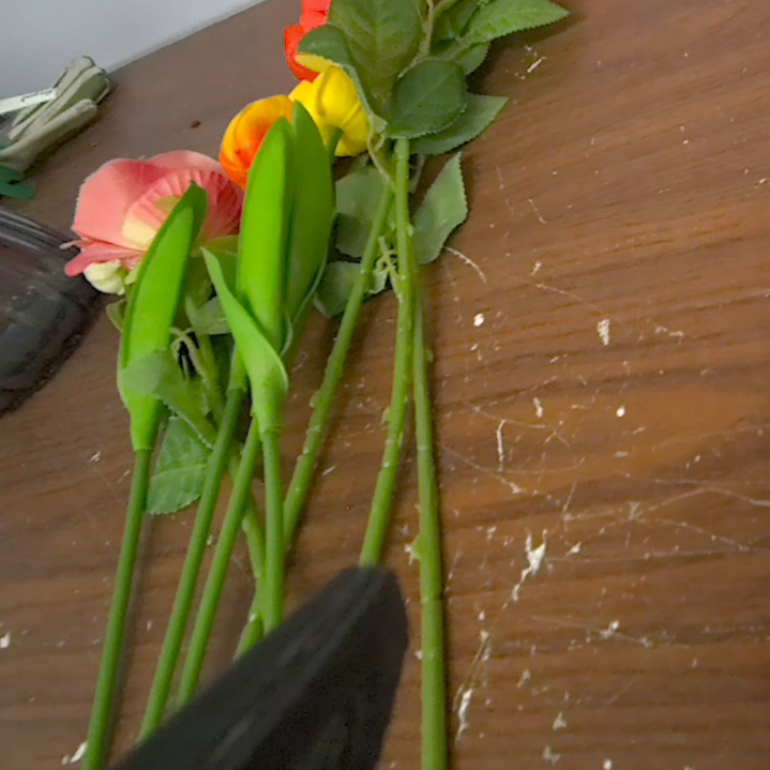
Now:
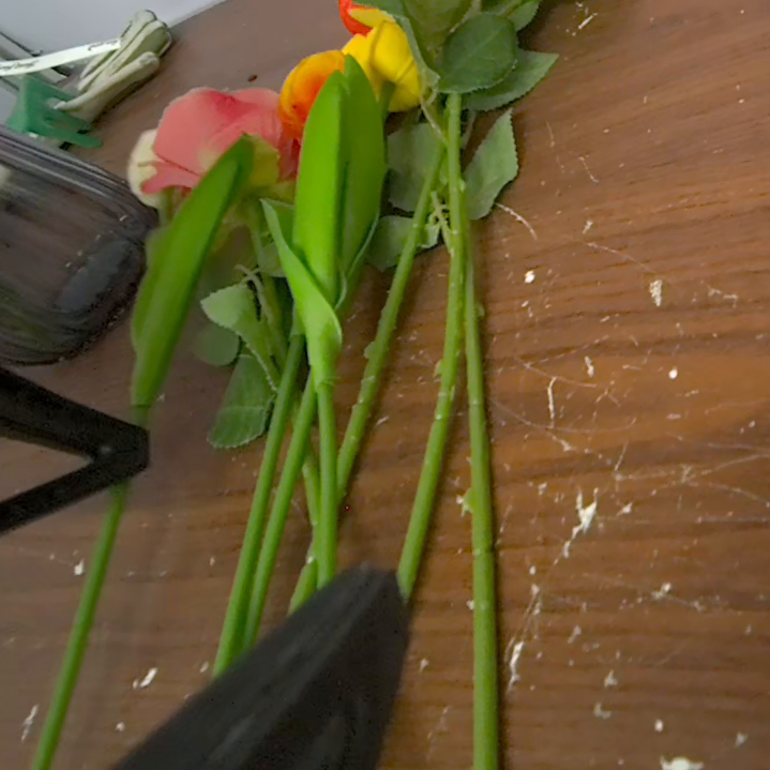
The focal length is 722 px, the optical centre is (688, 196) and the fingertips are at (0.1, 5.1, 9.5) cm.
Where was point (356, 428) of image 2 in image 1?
[301, 479]
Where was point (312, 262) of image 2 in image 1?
[257, 310]
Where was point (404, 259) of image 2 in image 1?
[351, 305]
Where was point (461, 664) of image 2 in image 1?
[409, 716]
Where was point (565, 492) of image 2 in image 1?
[514, 535]
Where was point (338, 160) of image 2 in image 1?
[284, 206]
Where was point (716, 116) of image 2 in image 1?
[662, 156]
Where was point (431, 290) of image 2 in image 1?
[378, 336]
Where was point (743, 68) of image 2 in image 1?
[687, 109]
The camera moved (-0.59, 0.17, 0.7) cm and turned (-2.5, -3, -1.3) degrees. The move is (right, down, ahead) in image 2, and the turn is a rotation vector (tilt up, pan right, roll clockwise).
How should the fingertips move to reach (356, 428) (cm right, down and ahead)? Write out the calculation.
In image 1: (301, 479)
Lens distortion: small
Without the rotation = (301, 479) rotated by (2.5, 3, 1.3) degrees = (348, 428)
Shift in x = 348 - 356 = -8 px, too small to triangulate
Depth by eye ~ 26.5 cm
Right of the camera ~ -12.3 cm
Down from the camera ~ 8.0 cm
From the fingertips = (right, down, depth) - fingertips = (-12.3, 8.0, 26.5) - (0.1, 5.1, 9.5) = (-12.4, 2.9, 17.0) cm
If I closed now, would that point be between the fingertips? no
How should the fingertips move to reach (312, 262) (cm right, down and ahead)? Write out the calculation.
In image 1: (257, 310)
Lens distortion: small
Without the rotation = (257, 310) rotated by (2.5, 3, 1.3) degrees = (307, 266)
Shift in x = 307 - 312 = -5 px, too small to triangulate
Depth by eye ~ 28.1 cm
Right of the camera ~ -14.7 cm
Down from the camera ~ 2.4 cm
From the fingertips = (right, down, depth) - fingertips = (-14.7, 2.4, 28.1) - (0.1, 5.1, 9.5) = (-14.8, -2.7, 18.6) cm
If I closed now, would that point be between the fingertips? no
